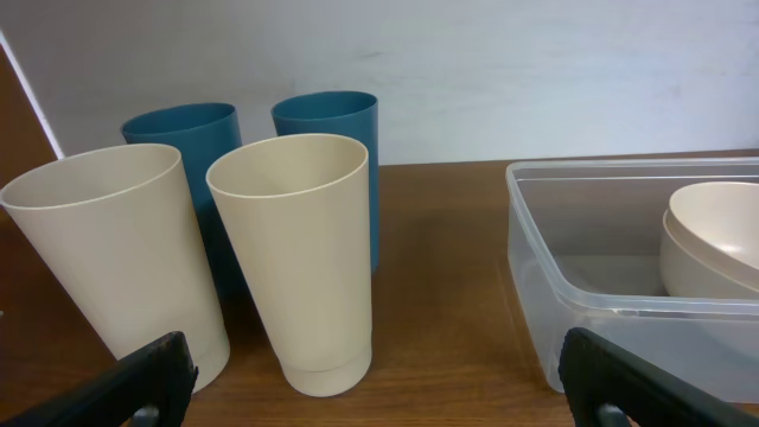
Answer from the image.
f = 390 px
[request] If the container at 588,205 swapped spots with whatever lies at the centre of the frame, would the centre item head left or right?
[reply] right
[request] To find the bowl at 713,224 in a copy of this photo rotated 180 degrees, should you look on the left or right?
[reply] left
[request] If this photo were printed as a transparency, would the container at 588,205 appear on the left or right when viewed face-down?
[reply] left
